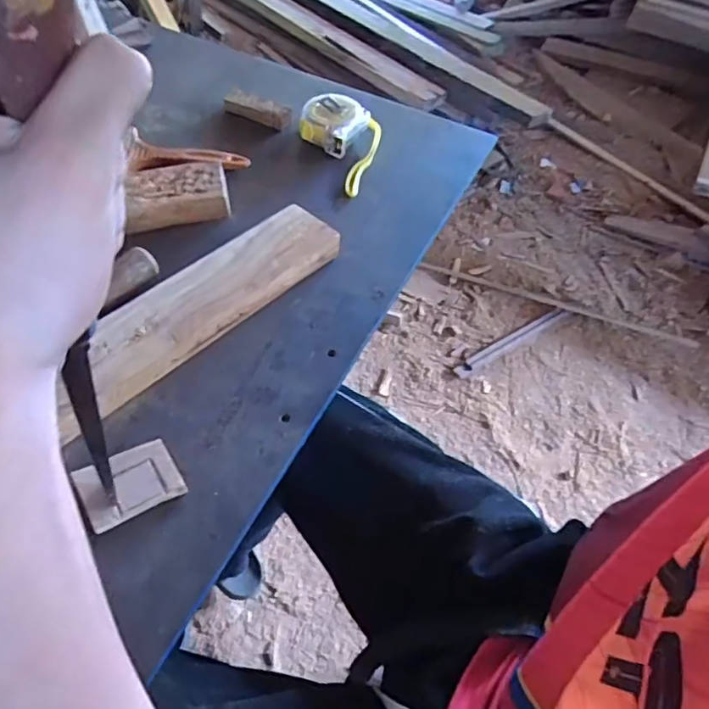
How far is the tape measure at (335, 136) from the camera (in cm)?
60.9
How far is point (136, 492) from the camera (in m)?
0.37
